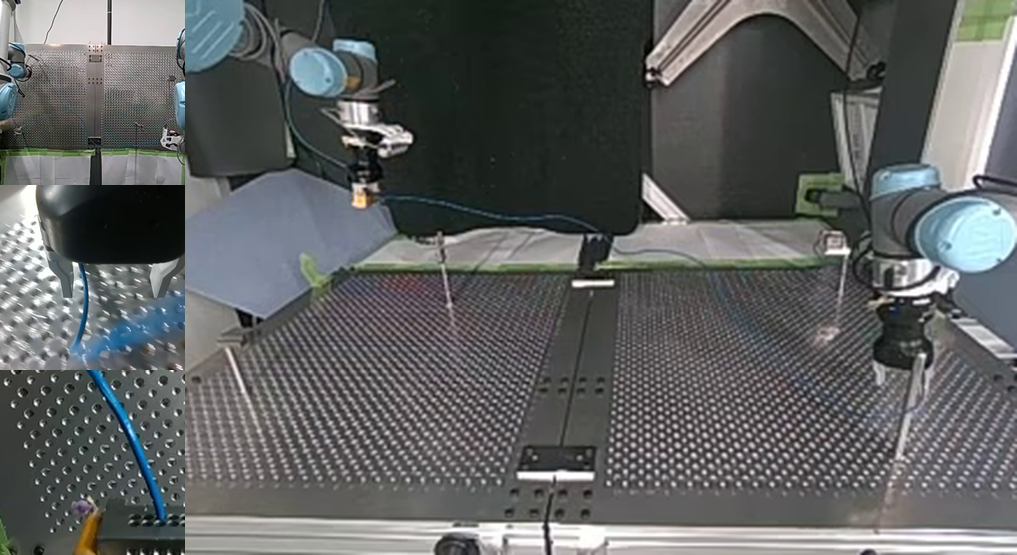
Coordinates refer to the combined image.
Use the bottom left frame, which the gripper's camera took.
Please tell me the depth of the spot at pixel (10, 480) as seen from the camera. 43.2 centimetres.
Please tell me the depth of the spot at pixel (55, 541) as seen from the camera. 46.4 centimetres.
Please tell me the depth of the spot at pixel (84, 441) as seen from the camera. 39.6 centimetres.
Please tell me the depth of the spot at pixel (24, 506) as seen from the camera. 44.5 centimetres.
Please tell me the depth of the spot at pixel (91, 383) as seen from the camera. 36.7 centimetres.
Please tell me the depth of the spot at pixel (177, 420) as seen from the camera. 37.0 centimetres.
